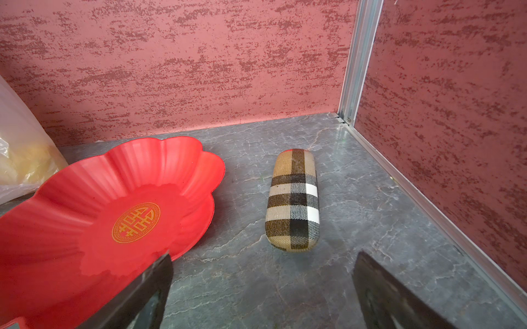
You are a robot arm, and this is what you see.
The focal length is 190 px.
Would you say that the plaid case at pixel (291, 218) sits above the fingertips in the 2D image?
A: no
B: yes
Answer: B: yes
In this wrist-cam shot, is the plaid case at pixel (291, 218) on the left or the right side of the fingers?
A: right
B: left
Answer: A: right
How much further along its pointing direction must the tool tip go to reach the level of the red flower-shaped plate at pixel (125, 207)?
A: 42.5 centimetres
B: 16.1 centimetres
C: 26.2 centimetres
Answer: B: 16.1 centimetres
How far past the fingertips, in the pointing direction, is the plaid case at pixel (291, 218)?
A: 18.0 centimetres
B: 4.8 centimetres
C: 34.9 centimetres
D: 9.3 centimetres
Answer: D: 9.3 centimetres
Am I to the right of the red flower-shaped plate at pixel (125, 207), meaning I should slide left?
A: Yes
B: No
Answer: A: Yes
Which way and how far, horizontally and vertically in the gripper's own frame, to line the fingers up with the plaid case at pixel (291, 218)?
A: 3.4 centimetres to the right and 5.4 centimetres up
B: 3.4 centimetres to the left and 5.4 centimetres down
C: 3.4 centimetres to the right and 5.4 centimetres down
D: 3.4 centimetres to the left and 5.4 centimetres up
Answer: C: 3.4 centimetres to the right and 5.4 centimetres down
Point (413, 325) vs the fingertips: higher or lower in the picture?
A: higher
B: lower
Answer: B: lower
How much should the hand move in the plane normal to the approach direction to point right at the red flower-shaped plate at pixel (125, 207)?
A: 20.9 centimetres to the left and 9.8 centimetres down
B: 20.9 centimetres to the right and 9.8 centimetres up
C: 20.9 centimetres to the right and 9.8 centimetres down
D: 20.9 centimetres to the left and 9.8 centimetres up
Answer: A: 20.9 centimetres to the left and 9.8 centimetres down
